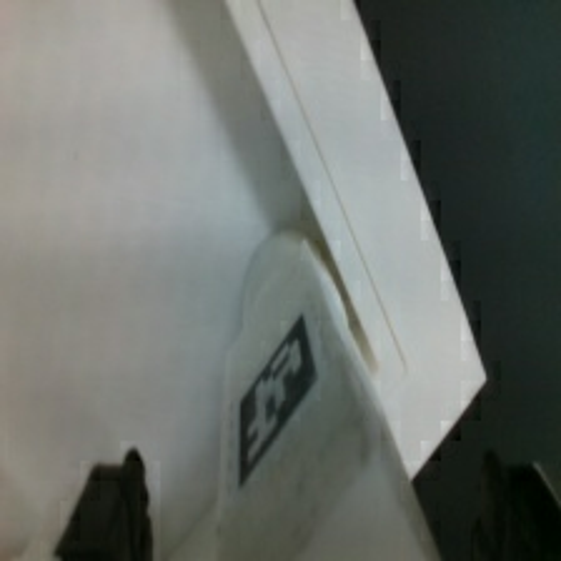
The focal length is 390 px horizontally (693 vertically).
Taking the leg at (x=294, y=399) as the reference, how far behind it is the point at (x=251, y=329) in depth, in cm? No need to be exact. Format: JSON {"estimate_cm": 3}
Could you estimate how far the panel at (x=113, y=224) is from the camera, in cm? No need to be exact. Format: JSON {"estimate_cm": 14}
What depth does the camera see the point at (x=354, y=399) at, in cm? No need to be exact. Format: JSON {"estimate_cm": 7}
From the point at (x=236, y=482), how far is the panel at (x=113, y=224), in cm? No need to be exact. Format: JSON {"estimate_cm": 8}
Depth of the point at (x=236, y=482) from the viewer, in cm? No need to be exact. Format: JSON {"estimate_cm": 8}
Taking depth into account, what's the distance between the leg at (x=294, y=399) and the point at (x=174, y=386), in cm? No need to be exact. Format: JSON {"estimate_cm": 8}
